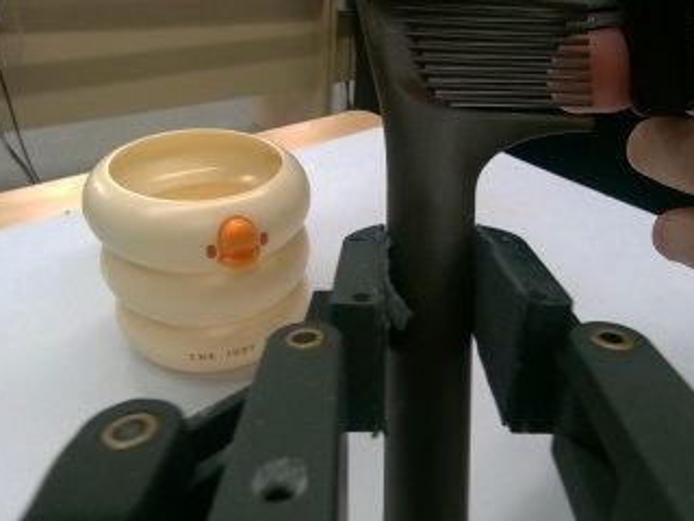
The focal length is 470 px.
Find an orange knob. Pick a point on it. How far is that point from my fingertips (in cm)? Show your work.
Where the fingertips would meet: pixel (423, 269), depth ≈ 11.2 cm
Orange knob: pixel (239, 239), depth ≈ 19.5 cm
Ahead = object depth - fingertip depth = 19.5 - 11.2 = 8.3 cm
Right of the fingertips ≈ -6.9 cm
Down from the fingertips ≈ -1.1 cm
Straight-line distance = √(ahead² + right² + down²) = √(8.3² + (-6.9)² + (-1.1)²) = 10.8 cm
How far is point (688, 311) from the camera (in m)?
0.328
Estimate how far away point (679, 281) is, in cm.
35.5
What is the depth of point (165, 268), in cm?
20.3
